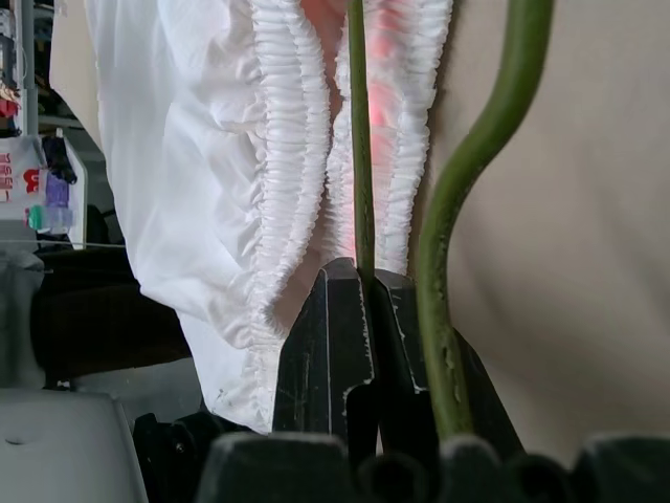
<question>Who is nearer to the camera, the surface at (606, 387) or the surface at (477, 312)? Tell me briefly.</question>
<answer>The surface at (606, 387), it seems.</answer>
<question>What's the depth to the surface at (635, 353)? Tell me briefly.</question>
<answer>The depth is 82 mm.</answer>
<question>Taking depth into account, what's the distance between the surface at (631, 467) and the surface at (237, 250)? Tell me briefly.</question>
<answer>About 133 mm.</answer>
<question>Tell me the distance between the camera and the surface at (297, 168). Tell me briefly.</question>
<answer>It's roughly 132 mm from the lens.</answer>
